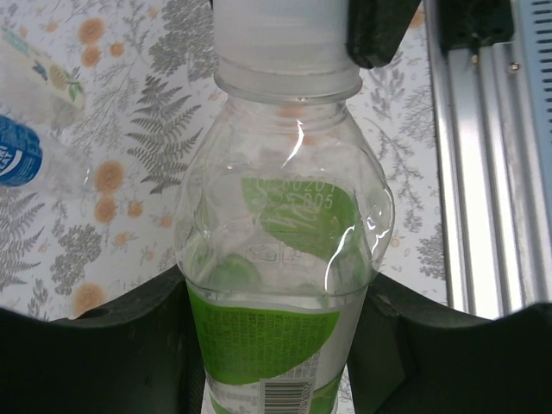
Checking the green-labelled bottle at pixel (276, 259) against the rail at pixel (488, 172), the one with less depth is the green-labelled bottle.
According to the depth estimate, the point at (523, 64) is 0.343 metres from the camera.
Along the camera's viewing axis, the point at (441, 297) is 0.316 metres out.
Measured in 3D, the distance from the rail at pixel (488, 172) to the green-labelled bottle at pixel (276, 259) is 0.332 metres.
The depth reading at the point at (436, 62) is 0.360 metres.
